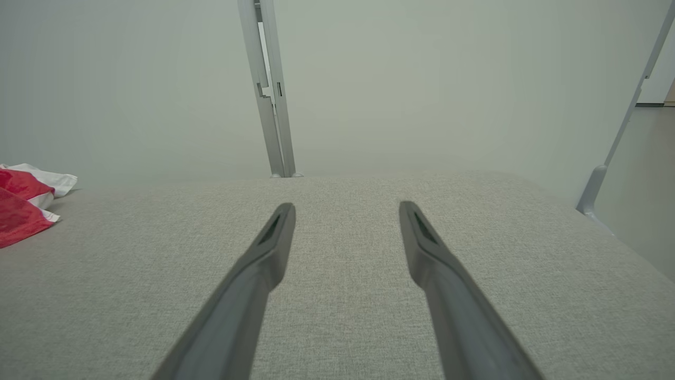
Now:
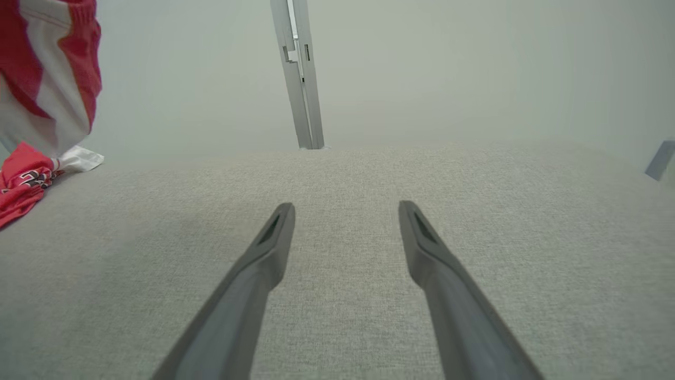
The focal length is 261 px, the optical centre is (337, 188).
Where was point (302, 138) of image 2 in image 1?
[274, 165]
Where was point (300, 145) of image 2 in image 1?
[273, 172]
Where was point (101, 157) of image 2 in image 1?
[74, 178]
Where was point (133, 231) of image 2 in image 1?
[110, 254]
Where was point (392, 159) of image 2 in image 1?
[349, 188]
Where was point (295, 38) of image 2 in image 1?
[268, 75]
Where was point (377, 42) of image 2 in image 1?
[342, 83]
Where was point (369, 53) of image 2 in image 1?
[335, 92]
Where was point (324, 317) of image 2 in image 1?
[278, 323]
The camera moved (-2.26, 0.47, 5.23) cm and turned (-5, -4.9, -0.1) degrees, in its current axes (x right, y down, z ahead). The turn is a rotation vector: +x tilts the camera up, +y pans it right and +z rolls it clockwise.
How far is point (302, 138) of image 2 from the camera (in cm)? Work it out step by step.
Same point in image 1: (274, 165)
Lens distortion: small
With the camera's turn undone = (274, 165) rotated by (5, 4.9, 0.1) degrees = (297, 142)
Disparity in x = 297 − 302 = -5 px, too small to triangulate
Depth ≈ 74.3 cm
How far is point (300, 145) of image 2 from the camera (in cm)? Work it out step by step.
Same point in image 1: (273, 172)
Lens distortion: small
With the camera's turn undone = (273, 172) rotated by (5, 4.9, 0.1) degrees = (296, 149)
Disparity in x = 296 − 300 = -4 px, too small to triangulate
Depth ≈ 75.6 cm
